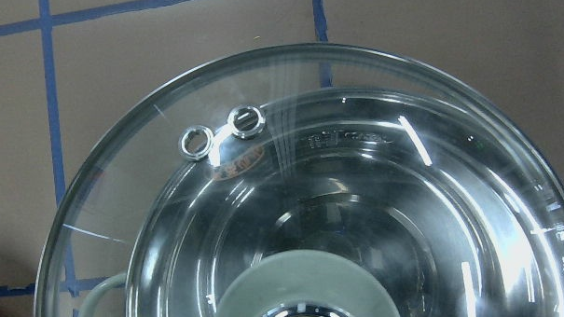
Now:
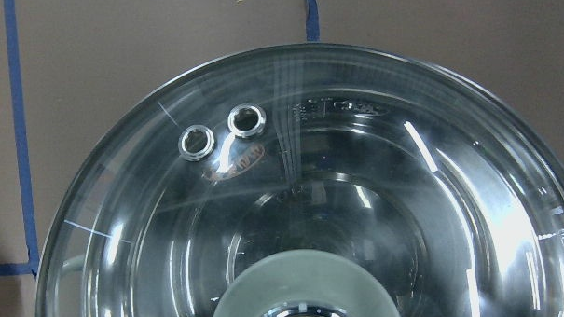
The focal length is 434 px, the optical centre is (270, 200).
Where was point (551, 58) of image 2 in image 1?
[548, 83]
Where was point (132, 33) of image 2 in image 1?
[159, 68]
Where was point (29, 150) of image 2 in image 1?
[65, 177]
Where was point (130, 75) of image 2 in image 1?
hidden
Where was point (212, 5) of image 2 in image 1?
[231, 42]
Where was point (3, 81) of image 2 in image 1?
[41, 114]
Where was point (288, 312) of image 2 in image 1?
moved
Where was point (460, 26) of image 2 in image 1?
[462, 56]
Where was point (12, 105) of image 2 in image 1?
[50, 136]
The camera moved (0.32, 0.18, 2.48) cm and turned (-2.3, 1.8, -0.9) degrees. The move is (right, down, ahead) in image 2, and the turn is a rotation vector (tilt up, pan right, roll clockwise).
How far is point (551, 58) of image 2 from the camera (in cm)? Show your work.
In image 1: (548, 83)
Lens distortion: small
Without the rotation = (548, 83) rotated by (2.3, -1.8, 0.9) degrees = (534, 71)
Shift in x = 534 − 551 = -17 px
Pixels from centre = 534 − 270 = 264 px
Depth = (focal length × move right − pixels from centre × move ahead) ÷ shift = (434 × 0.32 − 264 × 2.48) ÷ (-17) = (138.88 − 654.72) ÷ (-17) = -515.84 ÷ (-17) = 30.3 cm
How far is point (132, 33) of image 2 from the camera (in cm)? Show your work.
In image 1: (159, 68)
Lens distortion: small
Without the rotation = (159, 68) rotated by (2.3, -1.8, 0.9) degrees = (145, 46)
Shift in x = 145 − 132 = 13 px
Pixels from centre = 145 − 270 = -125 px
Depth = (focal length × move right − pixels from centre × move ahead) ÷ shift = (434 × 0.32 − (-125) × 2.48) ÷ 13 = (138.88 − (-310)) ÷ 13 = 448.88 ÷ 13 = 34.5 cm
